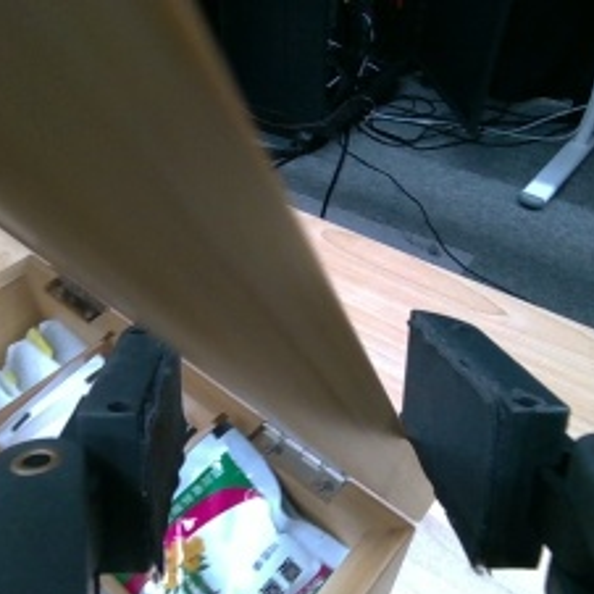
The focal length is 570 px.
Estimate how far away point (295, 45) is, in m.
1.539
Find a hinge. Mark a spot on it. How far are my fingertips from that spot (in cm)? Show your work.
Where the fingertips would meet: pixel (290, 359), depth ≈ 11.2 cm
Hinge: pixel (321, 479), depth ≈ 20.4 cm
Ahead = object depth - fingertip depth = 20.4 - 11.2 = 9.2 cm
Right of the fingertips ≈ 1.9 cm
Down from the fingertips ≈ 5.0 cm
Distance = √(ahead² + right² + down²) = √(9.2² + 1.9² + 5.0²) = 10.6 cm
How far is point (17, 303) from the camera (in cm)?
29.4
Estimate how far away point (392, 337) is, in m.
0.348
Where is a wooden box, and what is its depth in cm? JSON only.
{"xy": [24, 295], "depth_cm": 29.5}
